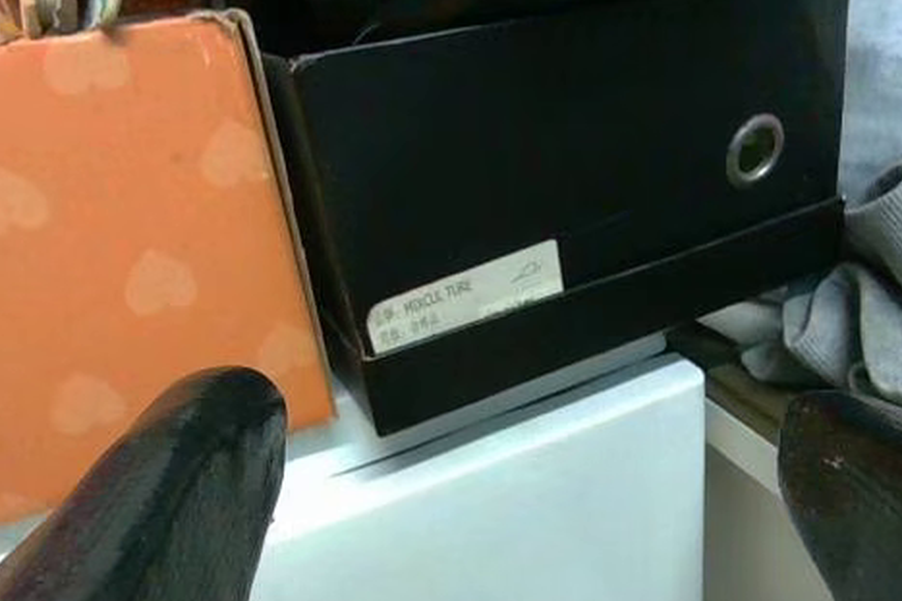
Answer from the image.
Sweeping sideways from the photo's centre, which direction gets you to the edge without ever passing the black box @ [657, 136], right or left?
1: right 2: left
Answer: 2
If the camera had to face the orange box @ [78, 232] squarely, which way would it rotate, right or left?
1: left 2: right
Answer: 1
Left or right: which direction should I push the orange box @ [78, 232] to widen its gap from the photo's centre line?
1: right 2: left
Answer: 2
